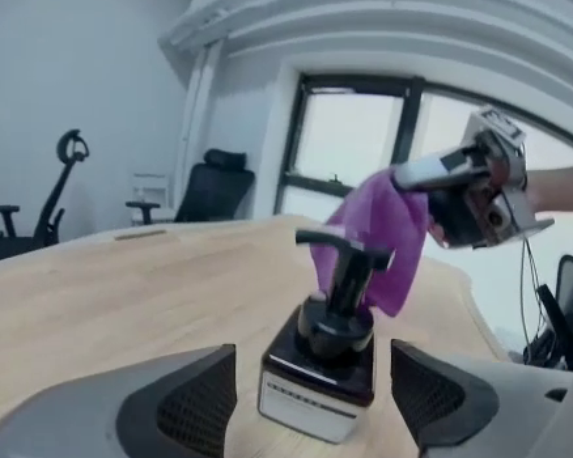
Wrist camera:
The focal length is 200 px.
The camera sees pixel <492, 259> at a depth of 86.0 centimetres.
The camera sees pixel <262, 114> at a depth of 140.1 centimetres.
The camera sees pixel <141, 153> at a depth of 158.2 centimetres.
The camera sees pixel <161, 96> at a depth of 154.4 centimetres.
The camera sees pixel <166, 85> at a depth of 153.9 centimetres.
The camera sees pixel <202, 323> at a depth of 18.7 centimetres.
